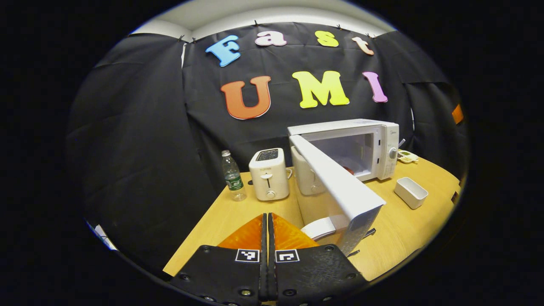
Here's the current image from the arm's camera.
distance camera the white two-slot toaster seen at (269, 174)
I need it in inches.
16.4 in.
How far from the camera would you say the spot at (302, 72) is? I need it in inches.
28.0 in.
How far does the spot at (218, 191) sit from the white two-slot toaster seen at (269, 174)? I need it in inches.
23.8 in.
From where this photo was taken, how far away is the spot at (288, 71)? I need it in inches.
27.9 in.
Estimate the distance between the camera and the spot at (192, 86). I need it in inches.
26.0 in.
